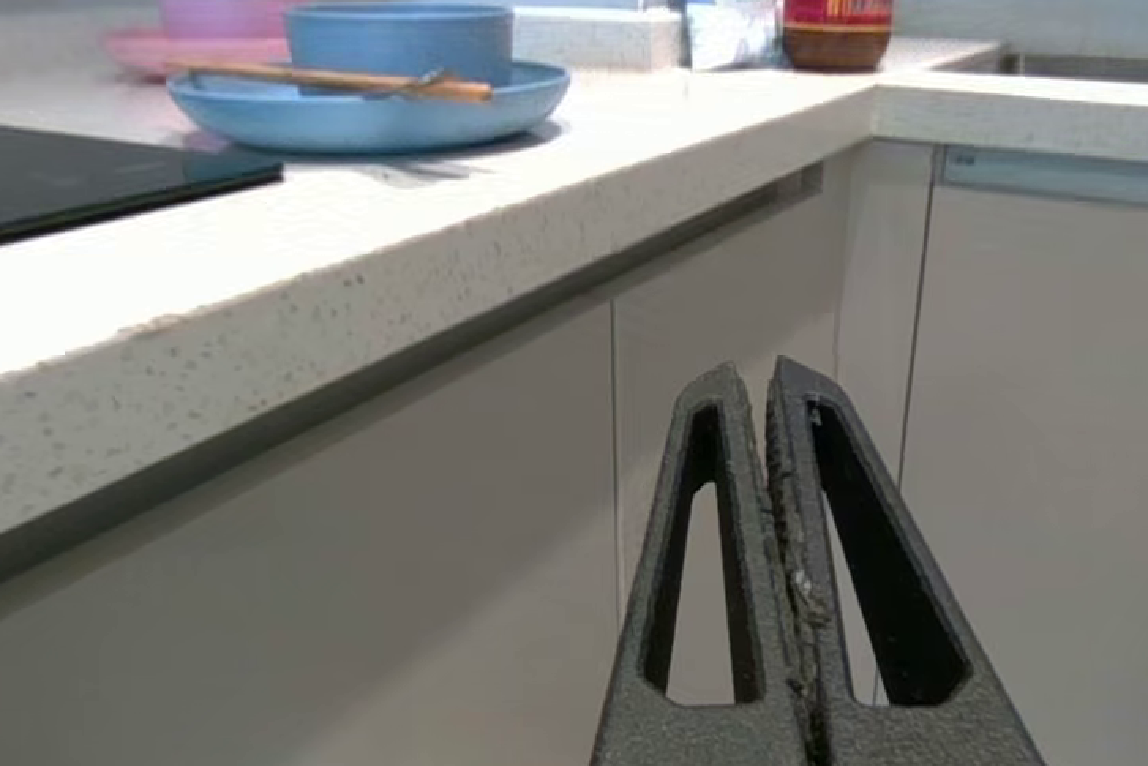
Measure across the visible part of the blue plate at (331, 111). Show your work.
Actual size ~ 18.1 cm
Endpoints: (189, 117), (557, 104)
Size in the image = sqrt((557 - 189)**2 + (117 - 104)**2) = 368 px
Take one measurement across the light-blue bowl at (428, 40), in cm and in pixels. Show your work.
Actual size ~ 11.2 cm
Endpoints: (286, 30), (511, 47)
Size in the image = sqrt((511 - 286)**2 + (47 - 30)**2) = 226 px
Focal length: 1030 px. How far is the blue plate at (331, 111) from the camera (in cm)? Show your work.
Distance from the camera = focal length * actual size / size in the image = 1030 * 18.1 / 368 = 50.7 cm
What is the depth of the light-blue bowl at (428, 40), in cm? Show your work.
Distance from the camera = focal length * actual size / size in the image = 1030 * 11.2 / 226 = 51.0 cm
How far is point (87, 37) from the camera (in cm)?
91.6
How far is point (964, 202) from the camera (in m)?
0.80
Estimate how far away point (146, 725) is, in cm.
34.6
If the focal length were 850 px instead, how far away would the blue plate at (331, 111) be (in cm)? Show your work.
Distance from the camera = focal length * actual size / size in the image = 850 * 18.1 / 368 = 41.8 cm
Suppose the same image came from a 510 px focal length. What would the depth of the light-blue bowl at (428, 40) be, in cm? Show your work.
Distance from the camera = focal length * actual size / size in the image = 510 * 11.2 / 226 = 25.3 cm
